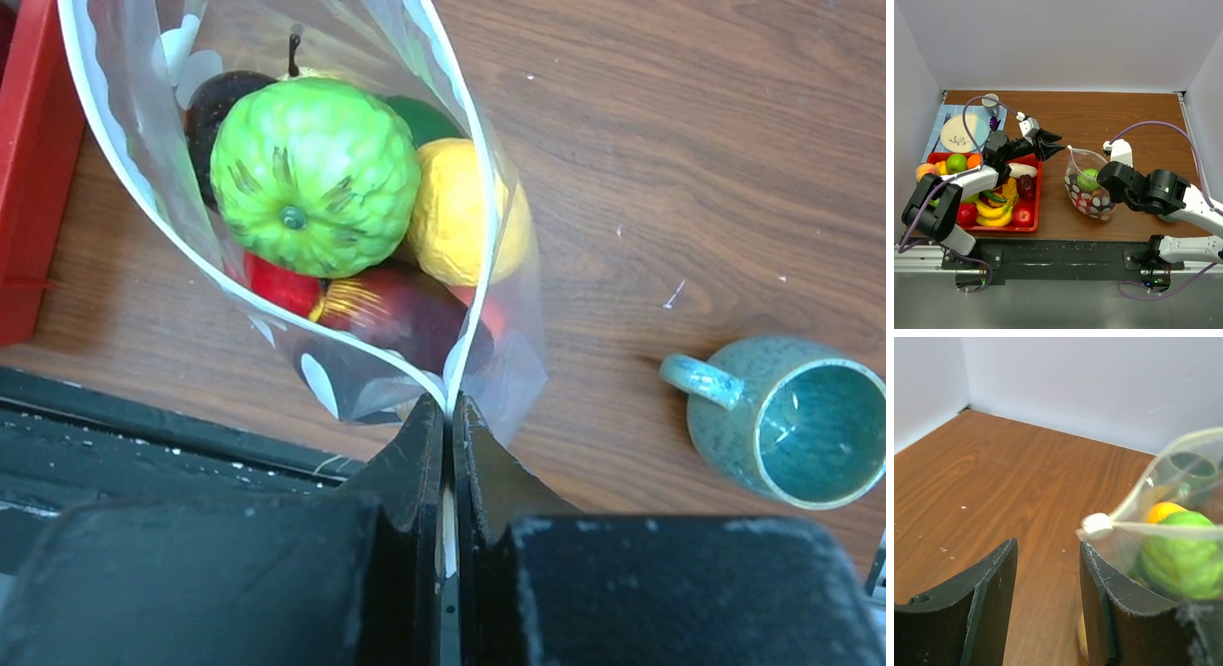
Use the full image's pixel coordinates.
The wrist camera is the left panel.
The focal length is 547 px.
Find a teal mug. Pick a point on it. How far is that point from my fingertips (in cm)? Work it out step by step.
Where the fingertips would meet: pixel (449, 407), depth ≈ 14.9 cm
Teal mug: pixel (797, 431), depth ≈ 38.2 cm
Ahead = object depth - fingertip depth = 38.2 - 14.9 = 23.3 cm
Right of the fingertips ≈ 24.4 cm
Down from the fingertips ≈ 4.6 cm
Straight-line distance = √(ahead² + right² + down²) = √(23.3² + 24.4² + 4.6²) = 34.1 cm
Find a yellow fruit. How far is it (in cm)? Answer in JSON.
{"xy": [466, 208], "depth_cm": 20.4}
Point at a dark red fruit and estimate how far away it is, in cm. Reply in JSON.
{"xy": [395, 313], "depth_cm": 20.9}
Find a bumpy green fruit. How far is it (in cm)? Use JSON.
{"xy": [314, 174], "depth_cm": 17.1}
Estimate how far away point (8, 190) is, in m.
0.274
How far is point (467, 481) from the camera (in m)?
0.093
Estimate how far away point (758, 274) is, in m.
0.390
